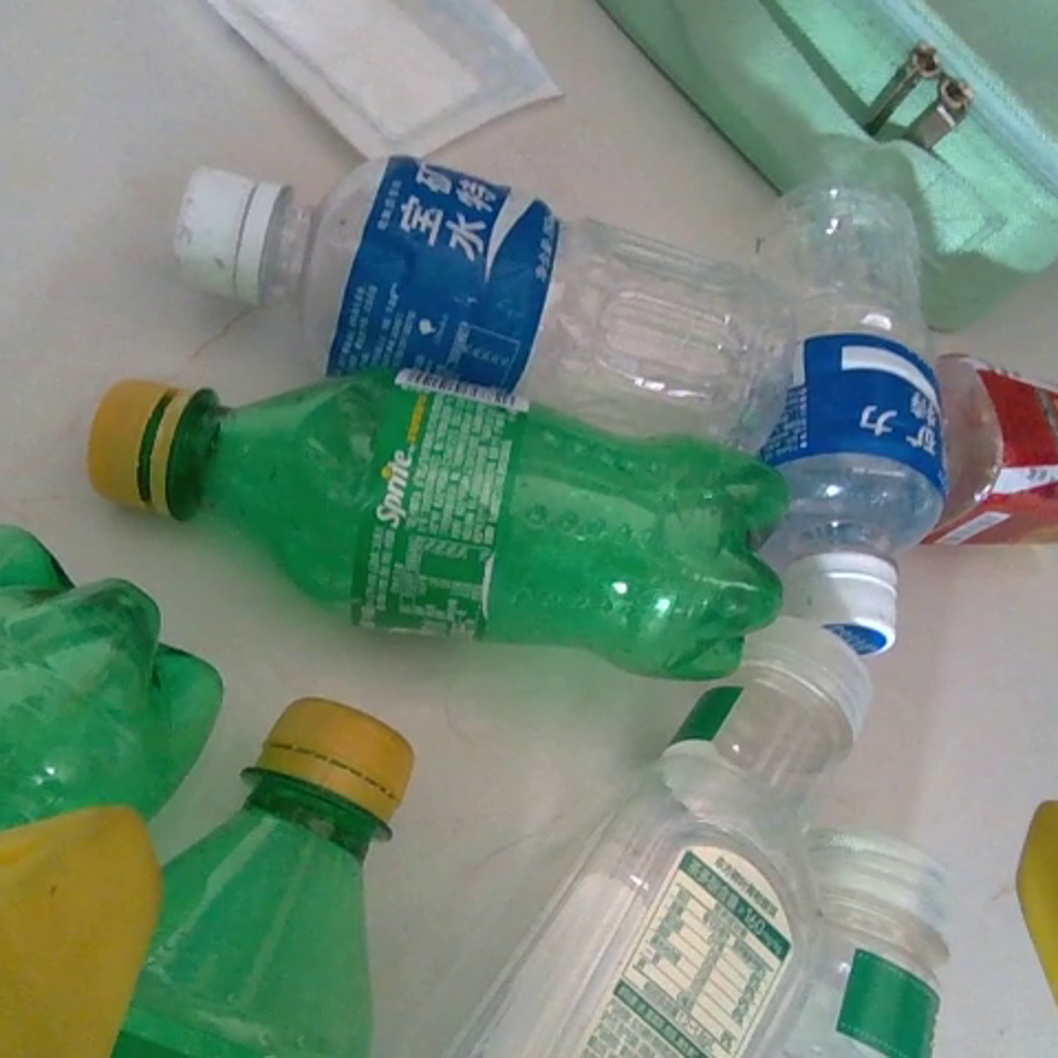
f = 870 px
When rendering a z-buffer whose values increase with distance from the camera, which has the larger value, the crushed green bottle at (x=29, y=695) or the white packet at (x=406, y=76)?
the white packet
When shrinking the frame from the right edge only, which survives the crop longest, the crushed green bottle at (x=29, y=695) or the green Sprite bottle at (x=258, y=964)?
the crushed green bottle
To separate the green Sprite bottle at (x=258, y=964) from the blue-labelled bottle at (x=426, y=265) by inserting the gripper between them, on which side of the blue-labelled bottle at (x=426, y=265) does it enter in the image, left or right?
left
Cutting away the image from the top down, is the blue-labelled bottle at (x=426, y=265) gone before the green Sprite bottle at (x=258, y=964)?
yes
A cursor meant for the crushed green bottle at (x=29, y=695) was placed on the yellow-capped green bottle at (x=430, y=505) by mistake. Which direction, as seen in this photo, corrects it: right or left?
left
